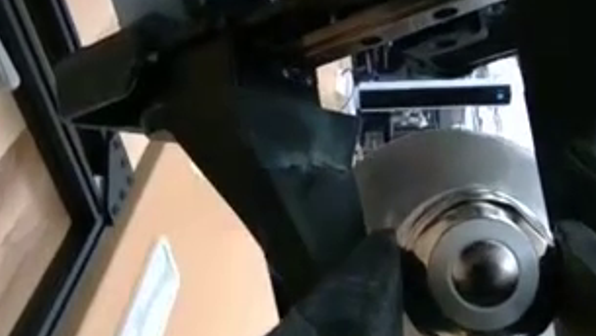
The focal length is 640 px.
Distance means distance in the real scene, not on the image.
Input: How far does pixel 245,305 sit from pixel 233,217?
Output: approx. 0.167m
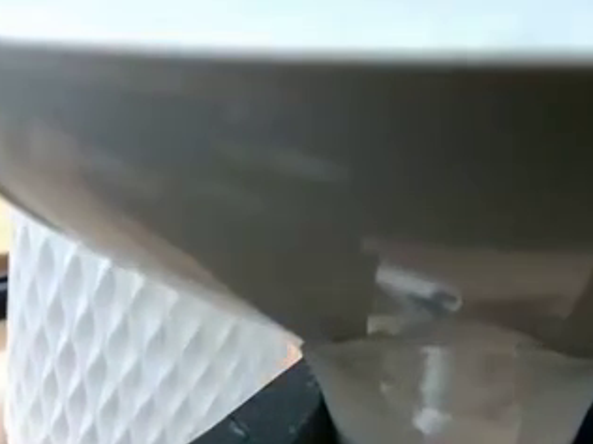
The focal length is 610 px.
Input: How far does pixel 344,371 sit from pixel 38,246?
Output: approx. 0.168m
